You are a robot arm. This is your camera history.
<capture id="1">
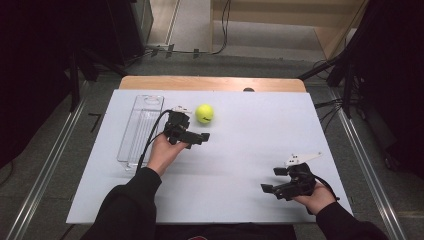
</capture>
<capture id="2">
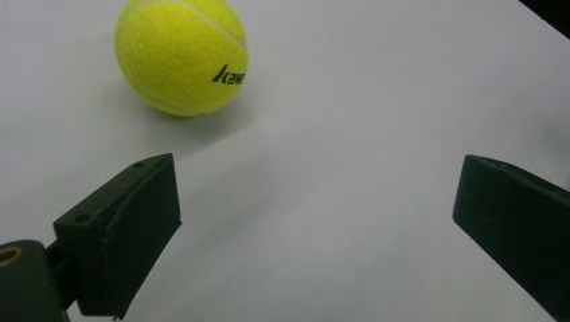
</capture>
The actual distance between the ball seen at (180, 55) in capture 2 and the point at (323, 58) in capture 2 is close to thirteen centimetres.
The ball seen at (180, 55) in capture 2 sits thirteen centimetres from the camera.
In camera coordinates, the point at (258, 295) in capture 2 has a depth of fourteen centimetres.
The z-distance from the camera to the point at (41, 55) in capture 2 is seventeen centimetres.
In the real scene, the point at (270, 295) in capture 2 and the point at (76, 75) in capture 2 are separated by seventeen centimetres, point to point.
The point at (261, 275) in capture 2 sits fifteen centimetres from the camera.
